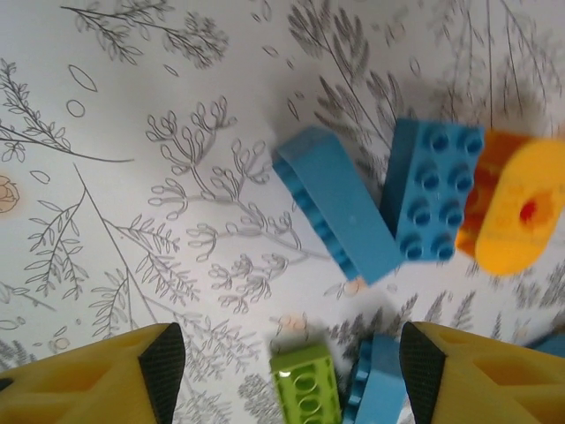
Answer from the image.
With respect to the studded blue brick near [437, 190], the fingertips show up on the left side of the frame.
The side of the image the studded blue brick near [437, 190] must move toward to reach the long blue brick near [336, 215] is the left.
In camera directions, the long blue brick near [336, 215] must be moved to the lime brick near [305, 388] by 0.9 centimeters to the left, 9.1 centimeters down and 5.1 centimeters forward.
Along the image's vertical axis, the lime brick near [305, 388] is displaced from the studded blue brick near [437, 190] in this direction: down.
